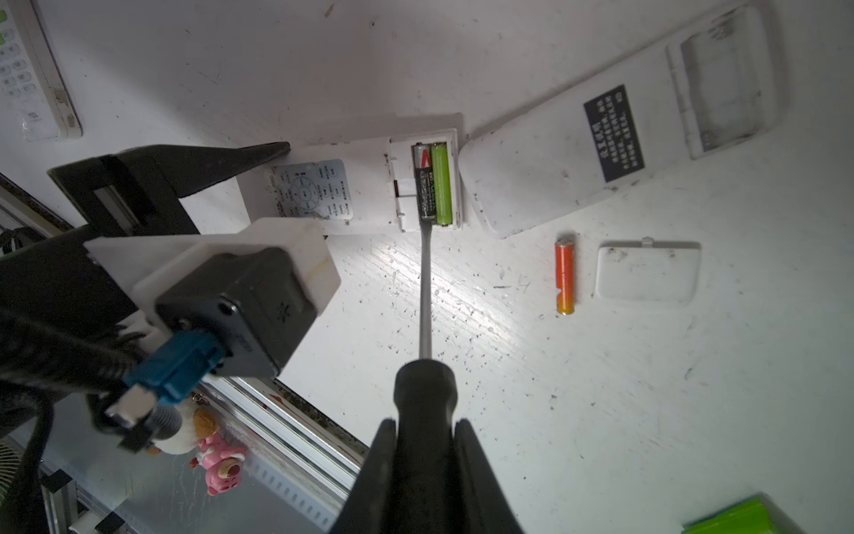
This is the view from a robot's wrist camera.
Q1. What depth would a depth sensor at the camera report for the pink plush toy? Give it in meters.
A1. Roughly 0.328 m.

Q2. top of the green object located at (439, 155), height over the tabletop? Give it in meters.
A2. Roughly 0.016 m.

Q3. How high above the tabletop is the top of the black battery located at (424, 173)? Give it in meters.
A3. Roughly 0.017 m.

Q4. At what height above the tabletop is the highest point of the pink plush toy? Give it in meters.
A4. Roughly 0.038 m.

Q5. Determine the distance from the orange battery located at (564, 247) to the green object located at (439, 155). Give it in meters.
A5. Roughly 0.086 m.

